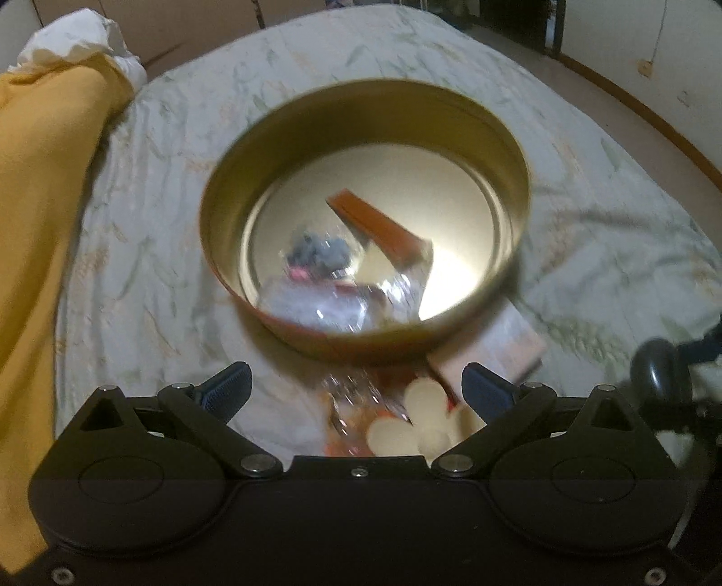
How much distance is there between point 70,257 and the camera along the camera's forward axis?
350 millimetres

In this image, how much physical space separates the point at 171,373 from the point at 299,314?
0.140 metres

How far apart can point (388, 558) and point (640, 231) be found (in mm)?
372

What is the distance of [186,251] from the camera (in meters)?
0.321

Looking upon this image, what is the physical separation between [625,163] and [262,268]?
17.71 inches

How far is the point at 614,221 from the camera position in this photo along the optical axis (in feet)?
0.862

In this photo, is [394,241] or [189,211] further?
[189,211]

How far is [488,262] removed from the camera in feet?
0.909

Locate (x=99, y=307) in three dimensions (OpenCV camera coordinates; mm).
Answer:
(-291, 24, 296)

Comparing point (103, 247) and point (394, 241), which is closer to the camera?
point (394, 241)

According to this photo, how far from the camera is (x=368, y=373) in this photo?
9.92 inches

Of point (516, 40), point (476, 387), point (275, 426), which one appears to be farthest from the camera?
point (516, 40)

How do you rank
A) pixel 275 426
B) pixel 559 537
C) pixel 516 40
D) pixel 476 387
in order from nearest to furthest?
pixel 559 537 < pixel 476 387 < pixel 275 426 < pixel 516 40

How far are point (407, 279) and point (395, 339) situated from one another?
69 millimetres

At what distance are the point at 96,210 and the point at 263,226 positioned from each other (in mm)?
309

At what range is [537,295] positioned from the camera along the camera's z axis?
253mm

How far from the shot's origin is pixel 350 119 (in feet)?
1.122

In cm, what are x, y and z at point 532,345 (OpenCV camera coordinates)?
(12.1, 4.2, 21.2)

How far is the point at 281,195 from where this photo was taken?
0.350m

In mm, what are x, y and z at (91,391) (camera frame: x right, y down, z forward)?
(-267, 105, 246)

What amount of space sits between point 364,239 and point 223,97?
0.426m

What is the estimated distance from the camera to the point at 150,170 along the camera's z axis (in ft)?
1.343

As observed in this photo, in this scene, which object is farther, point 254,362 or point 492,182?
point 492,182
